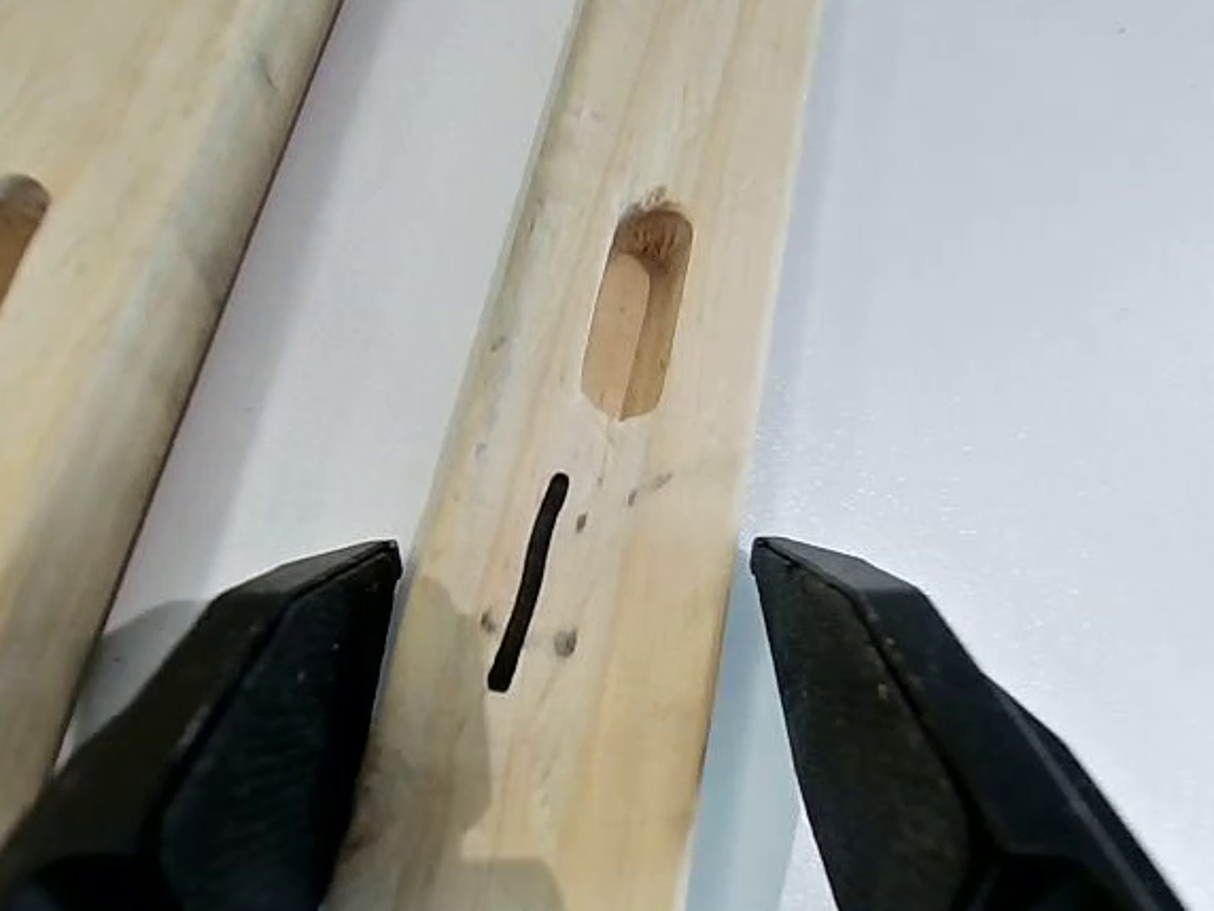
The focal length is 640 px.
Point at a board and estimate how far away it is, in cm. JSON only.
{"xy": [518, 850], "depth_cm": 7.7}
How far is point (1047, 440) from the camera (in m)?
0.116
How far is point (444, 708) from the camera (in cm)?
8.2
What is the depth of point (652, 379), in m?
0.097
